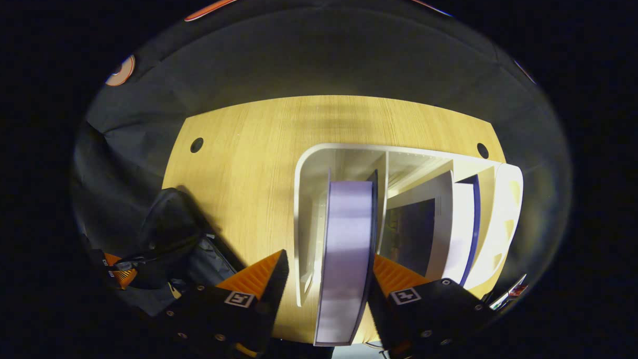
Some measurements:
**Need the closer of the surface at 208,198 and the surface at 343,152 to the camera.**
the surface at 343,152

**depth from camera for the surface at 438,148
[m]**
roughly 0.317 metres

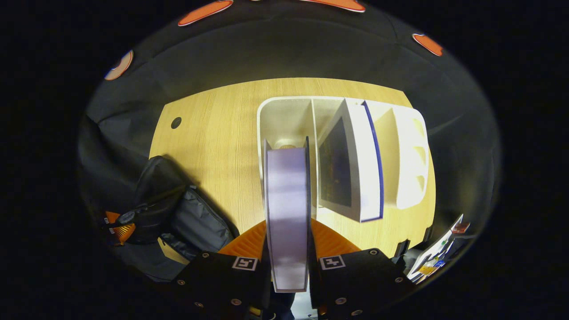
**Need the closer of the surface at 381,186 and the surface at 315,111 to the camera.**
the surface at 381,186

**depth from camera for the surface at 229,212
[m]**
roughly 0.349 metres

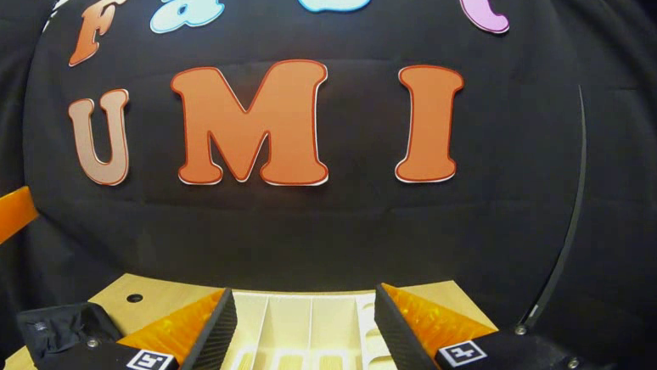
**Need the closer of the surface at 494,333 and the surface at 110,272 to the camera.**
the surface at 494,333

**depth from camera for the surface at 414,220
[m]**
roughly 0.613 metres

